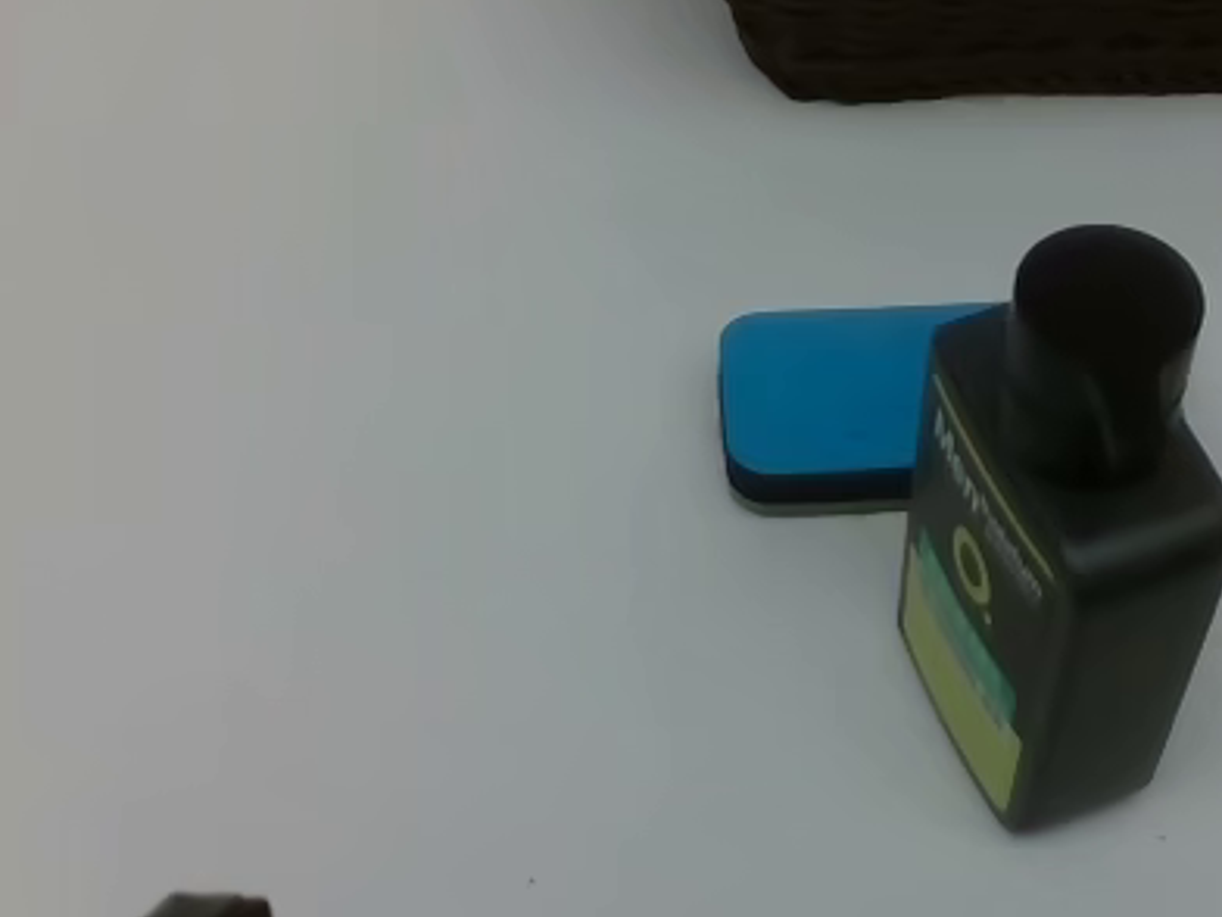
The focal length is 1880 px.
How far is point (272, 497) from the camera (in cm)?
44.0
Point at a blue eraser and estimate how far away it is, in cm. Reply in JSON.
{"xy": [821, 388], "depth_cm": 44.7}
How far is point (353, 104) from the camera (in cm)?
51.4
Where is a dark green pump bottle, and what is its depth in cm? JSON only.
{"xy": [1070, 528], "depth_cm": 32.4}
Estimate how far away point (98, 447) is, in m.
0.444
